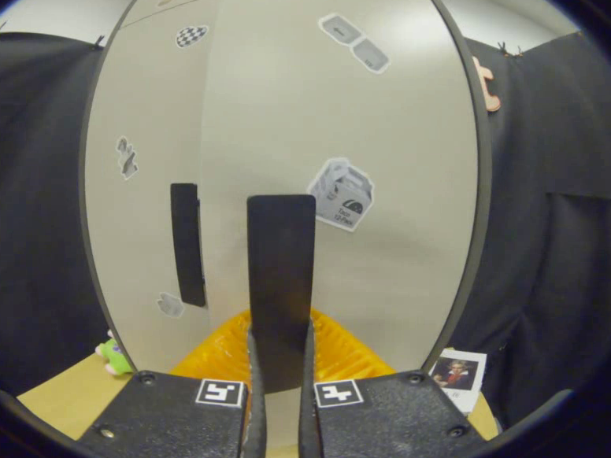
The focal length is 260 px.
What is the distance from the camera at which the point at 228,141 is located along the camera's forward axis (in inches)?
5.40

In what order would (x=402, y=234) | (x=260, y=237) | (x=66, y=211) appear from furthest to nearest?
(x=66, y=211) > (x=402, y=234) > (x=260, y=237)

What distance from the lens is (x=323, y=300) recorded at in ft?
0.526

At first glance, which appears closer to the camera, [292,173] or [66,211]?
[292,173]

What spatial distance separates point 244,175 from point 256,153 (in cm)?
1.6

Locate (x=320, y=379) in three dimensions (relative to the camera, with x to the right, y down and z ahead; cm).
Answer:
(0.7, 6.4, 7.9)

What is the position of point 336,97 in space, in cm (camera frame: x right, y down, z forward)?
(2.2, -9.6, 14.3)

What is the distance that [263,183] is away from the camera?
0.473 ft

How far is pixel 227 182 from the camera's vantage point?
0.462ft

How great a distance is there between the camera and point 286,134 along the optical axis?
142 mm

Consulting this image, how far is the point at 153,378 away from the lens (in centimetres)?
6.2

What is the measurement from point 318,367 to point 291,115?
15.3 cm

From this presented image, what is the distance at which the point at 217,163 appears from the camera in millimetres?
138

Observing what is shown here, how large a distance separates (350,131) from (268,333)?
0.149 meters

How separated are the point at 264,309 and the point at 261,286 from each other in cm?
1.6

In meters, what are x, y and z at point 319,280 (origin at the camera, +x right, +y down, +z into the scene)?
(0.009, 0.038, 0.159)

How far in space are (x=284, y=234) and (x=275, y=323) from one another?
0.189 ft

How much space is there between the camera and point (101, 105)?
224 mm

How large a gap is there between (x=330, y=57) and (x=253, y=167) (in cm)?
10.5

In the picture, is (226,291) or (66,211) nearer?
(226,291)

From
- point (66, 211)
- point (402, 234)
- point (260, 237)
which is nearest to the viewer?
point (260, 237)

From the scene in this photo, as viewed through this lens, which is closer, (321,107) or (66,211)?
(321,107)

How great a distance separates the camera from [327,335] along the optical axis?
12.0cm
